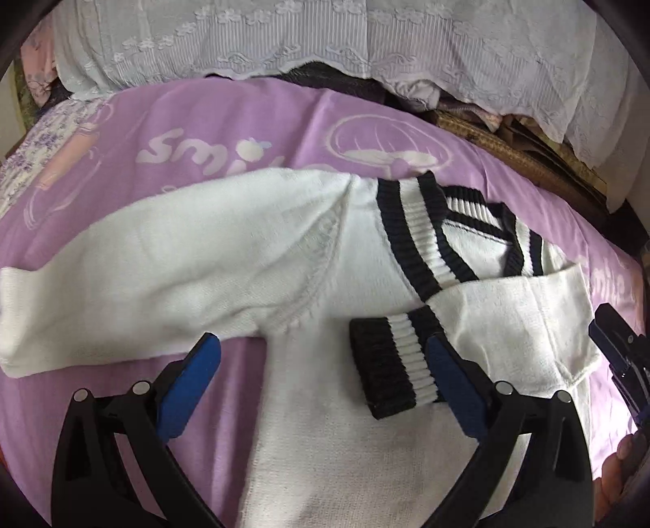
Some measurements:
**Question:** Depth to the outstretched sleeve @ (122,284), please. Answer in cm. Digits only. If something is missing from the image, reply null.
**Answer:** 13

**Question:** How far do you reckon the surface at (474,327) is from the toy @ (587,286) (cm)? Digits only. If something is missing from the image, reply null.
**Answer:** null

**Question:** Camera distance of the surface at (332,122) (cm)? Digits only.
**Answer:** 28

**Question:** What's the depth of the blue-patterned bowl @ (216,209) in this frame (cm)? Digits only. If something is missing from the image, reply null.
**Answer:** null

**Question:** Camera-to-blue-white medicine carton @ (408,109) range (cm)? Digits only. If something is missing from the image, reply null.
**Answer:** null

